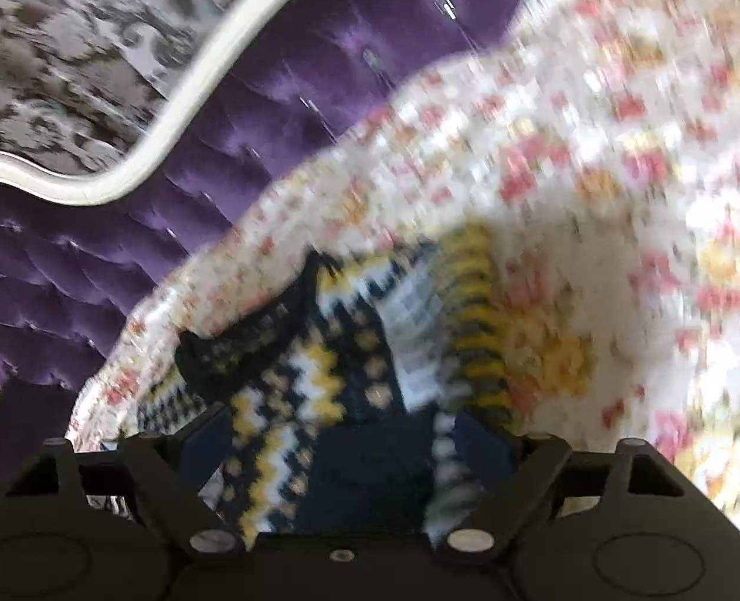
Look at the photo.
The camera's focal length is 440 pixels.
The z-distance from the camera to point 346,90 is 41 centimetres.
The range from the camera to point 506,292 is 19 centimetres.
Measured from the camera, the closer of point 393,255 and point 692,437 is point 692,437.
The camera sees point 606,142 at a depth of 20 centimetres.
In camera coordinates, point 160,159 has a depth of 50 centimetres.
From point 393,255 to point 506,292 it is 8 centimetres.
The z-distance from the camera to point 620,413 is 13 centimetres.
The direct distance between point 620,413 and point 346,90 works out to 39 centimetres.
